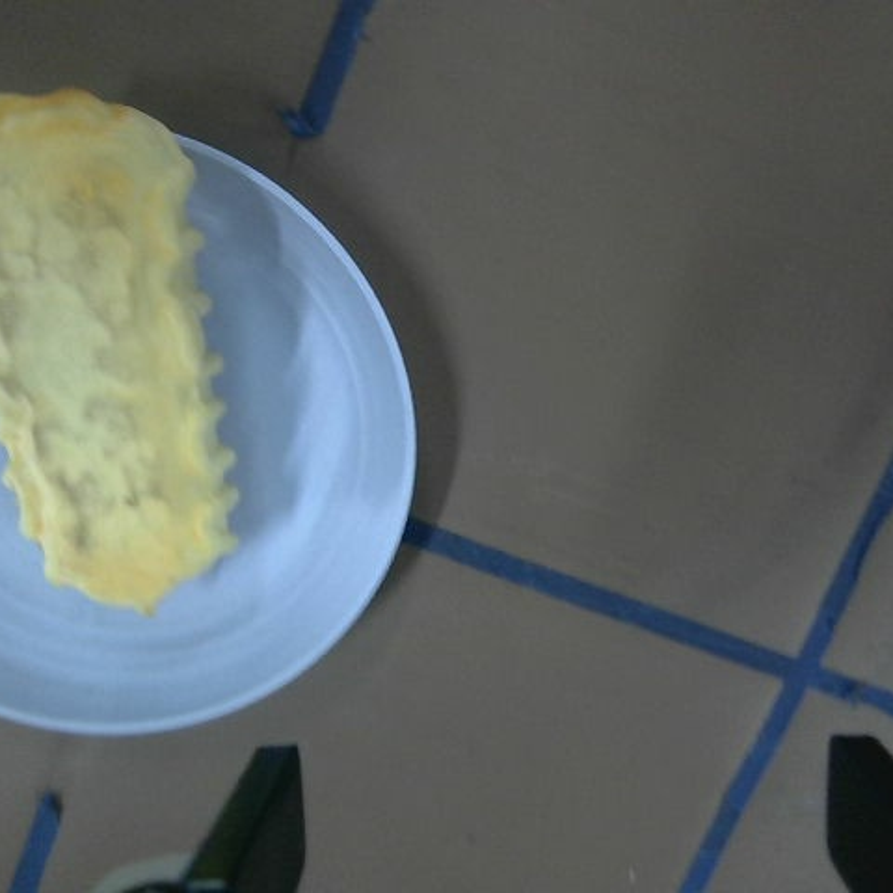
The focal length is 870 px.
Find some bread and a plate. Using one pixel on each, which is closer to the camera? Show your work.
Bread: pixel (64, 185), depth ≈ 23.0 cm
Plate: pixel (311, 386), depth ≈ 29.3 cm
Compare the depths: 23.0 < 29.3
Closer: bread
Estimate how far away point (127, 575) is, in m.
0.266
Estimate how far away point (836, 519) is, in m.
0.322
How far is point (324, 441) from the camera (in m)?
0.296
